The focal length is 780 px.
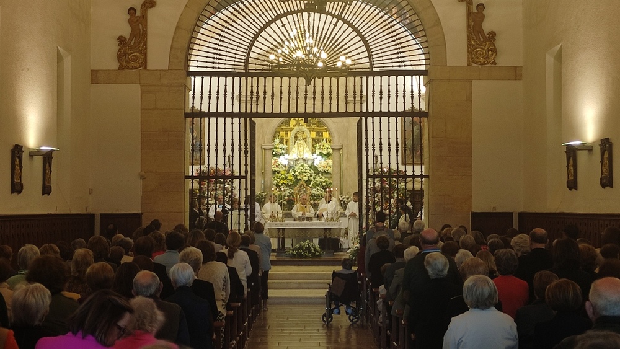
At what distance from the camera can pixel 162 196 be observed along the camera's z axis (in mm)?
14297

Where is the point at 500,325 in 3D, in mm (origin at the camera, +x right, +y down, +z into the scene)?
(1139, 904, 4668)

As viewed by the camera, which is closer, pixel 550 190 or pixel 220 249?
pixel 220 249

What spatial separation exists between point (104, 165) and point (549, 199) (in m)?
7.90

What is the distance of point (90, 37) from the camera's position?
14.2 m

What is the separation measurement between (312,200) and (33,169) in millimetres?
9582

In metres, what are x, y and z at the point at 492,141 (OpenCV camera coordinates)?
(3.36, -0.60, 14.38)

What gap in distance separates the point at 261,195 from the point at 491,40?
24.7 ft

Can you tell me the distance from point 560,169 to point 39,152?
8114 mm

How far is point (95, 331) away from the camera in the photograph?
10.7 ft

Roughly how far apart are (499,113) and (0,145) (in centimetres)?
863

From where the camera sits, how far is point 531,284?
21.4 ft

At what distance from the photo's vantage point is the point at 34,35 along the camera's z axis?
11375 millimetres

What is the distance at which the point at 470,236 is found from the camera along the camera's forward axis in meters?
7.85

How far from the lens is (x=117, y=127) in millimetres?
14297

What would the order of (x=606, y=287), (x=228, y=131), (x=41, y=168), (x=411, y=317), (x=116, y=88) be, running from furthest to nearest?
(x=228, y=131) > (x=116, y=88) > (x=41, y=168) > (x=411, y=317) > (x=606, y=287)

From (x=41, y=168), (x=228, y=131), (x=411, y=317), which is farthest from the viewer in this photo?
(x=228, y=131)

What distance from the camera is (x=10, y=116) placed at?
10.5 meters

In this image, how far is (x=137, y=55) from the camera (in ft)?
47.0

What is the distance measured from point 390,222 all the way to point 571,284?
11252mm

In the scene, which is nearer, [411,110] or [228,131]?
[411,110]

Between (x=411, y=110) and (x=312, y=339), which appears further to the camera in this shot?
(x=411, y=110)

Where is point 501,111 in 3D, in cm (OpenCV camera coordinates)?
(352, -115, 1437)
